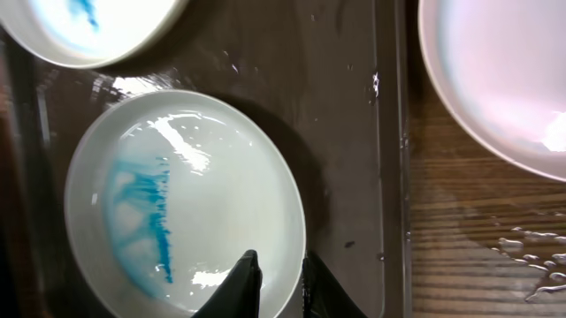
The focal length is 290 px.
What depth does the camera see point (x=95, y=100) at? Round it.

9 in

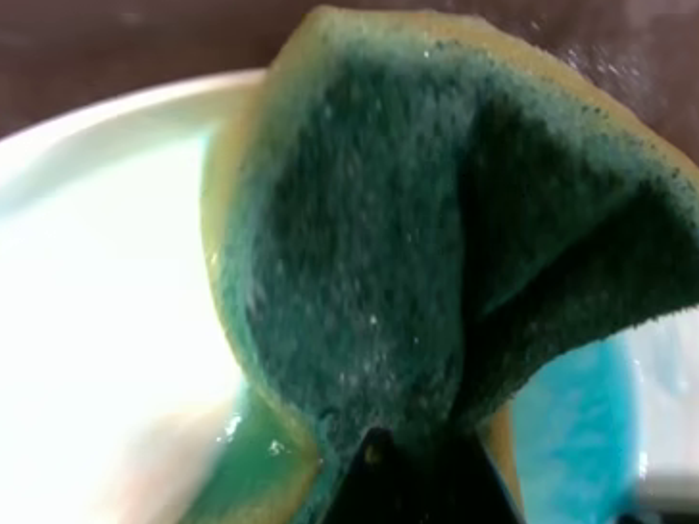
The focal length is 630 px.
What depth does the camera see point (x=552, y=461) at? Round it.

5 in

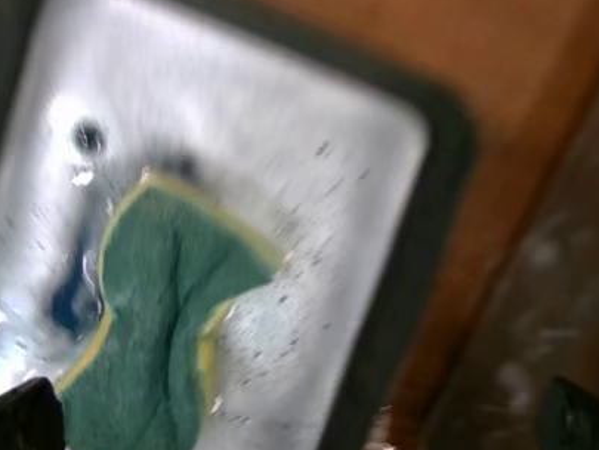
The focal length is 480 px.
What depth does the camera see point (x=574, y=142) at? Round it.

10 in

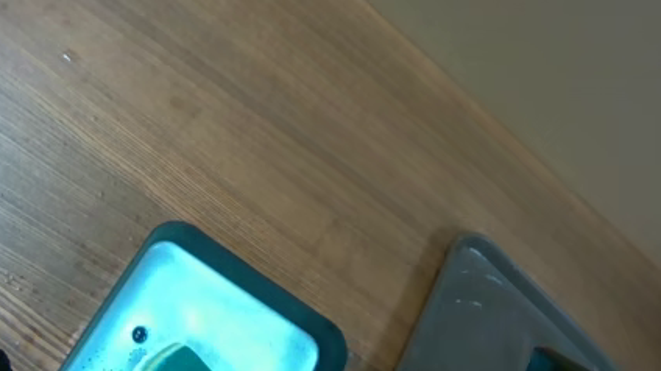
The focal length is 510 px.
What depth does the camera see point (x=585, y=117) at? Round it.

25 in

